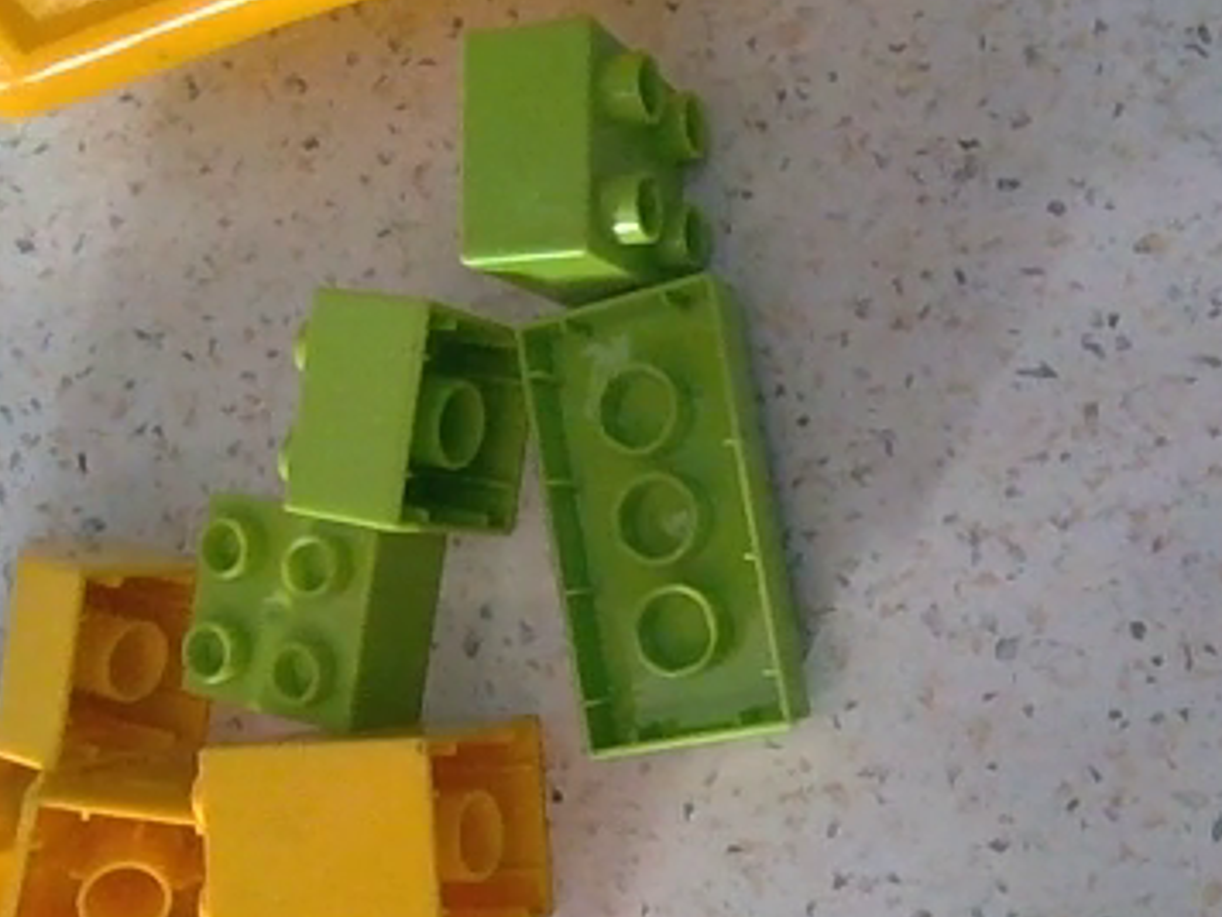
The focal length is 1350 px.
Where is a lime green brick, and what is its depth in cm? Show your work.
Location: (684, 619)
Edge pixels: (623, 297), (704, 739)
Span in pixels = √((704 - 623)² + (739 - 297)²) = 449 px
True span ≈ 6.5 cm
Depth = focal length × true span / span in pixels = 1350 × 6.5 / 449 = 19.5 cm
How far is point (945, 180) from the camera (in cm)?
19.0
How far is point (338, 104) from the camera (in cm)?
22.2
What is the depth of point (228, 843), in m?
0.19
